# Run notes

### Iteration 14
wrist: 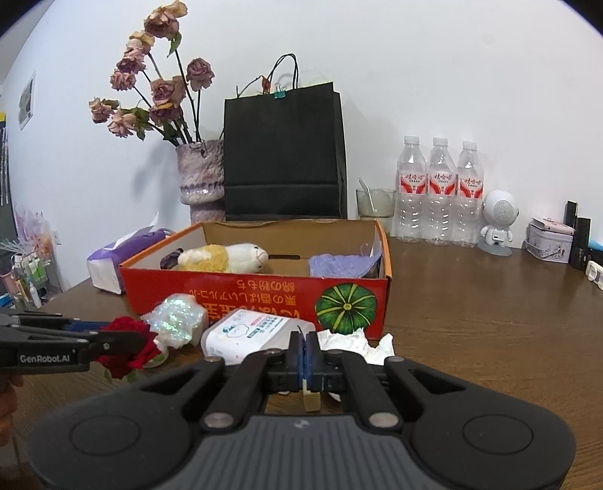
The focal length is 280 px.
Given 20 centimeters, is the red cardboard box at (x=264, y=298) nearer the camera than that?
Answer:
Nope
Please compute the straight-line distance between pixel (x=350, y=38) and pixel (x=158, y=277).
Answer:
Approx. 62 centimeters
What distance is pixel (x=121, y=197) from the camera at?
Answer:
Approx. 86 centimeters
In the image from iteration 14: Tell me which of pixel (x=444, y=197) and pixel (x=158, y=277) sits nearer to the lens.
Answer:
Pixel (x=158, y=277)

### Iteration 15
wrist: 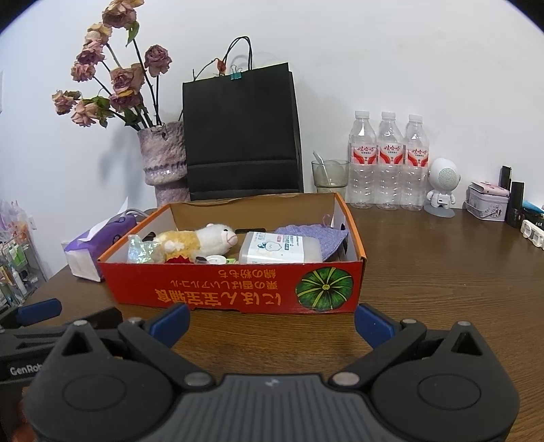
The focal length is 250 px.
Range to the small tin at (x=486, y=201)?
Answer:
Approx. 44 centimeters
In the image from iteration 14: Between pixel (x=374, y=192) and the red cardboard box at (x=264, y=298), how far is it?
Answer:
Approx. 40 centimeters
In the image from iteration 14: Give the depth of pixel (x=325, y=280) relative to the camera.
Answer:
Approx. 25 centimeters
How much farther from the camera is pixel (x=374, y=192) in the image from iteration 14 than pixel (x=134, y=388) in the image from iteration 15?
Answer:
52 centimeters
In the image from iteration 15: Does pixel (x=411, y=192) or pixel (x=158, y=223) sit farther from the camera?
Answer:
Pixel (x=411, y=192)
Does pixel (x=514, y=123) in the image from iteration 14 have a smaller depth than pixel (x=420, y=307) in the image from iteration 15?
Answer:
Nope
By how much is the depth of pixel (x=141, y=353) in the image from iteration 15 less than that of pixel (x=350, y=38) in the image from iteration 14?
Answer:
40 centimeters
